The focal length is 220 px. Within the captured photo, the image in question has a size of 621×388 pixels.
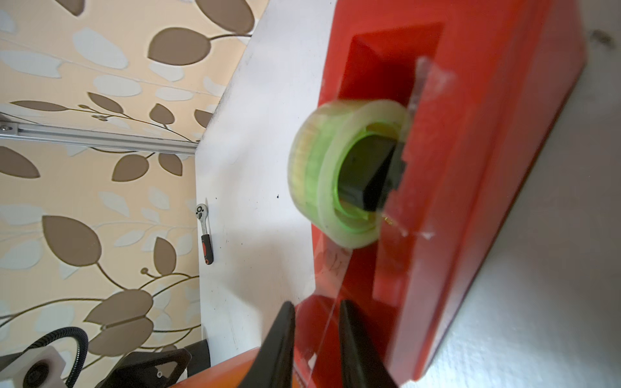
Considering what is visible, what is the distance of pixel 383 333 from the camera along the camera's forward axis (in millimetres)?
76

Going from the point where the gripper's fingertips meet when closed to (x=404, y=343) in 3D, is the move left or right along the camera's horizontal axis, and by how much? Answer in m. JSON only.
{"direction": "right", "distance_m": 0.033}

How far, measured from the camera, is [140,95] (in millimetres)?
476

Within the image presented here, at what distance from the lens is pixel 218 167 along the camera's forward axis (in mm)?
469

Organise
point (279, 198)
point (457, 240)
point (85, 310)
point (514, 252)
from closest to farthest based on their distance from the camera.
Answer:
point (457, 240) → point (514, 252) → point (279, 198) → point (85, 310)

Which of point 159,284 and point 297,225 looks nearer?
point 297,225

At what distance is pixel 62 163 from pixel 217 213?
48.2 cm

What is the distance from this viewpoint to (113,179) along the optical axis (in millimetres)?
632

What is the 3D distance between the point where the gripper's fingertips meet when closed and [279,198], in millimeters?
166

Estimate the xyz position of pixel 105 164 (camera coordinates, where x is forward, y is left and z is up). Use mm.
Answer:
(627, 614, 67)

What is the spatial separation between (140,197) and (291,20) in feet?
2.30

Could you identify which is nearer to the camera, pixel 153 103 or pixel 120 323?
pixel 153 103

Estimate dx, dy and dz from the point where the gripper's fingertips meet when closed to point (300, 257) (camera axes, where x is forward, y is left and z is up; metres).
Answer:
(0.120, 0.016, -0.012)

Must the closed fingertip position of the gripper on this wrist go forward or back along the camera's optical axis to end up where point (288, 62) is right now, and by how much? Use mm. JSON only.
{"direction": "forward", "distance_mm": 138}

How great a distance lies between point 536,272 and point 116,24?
1.688 ft

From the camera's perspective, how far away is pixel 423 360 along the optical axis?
0.10m

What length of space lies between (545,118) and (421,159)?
0.05m

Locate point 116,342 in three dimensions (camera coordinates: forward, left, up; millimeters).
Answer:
(580, 538, -384)

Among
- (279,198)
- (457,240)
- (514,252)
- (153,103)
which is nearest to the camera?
(457,240)

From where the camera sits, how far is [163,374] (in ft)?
0.89

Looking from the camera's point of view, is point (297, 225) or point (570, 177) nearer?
point (570, 177)

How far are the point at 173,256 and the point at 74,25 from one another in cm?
57.3

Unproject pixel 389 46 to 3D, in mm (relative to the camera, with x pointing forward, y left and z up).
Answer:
(68, -22, 41)

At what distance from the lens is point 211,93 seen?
0.49m

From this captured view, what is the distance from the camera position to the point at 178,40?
0.35m

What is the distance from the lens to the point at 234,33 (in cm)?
35.2
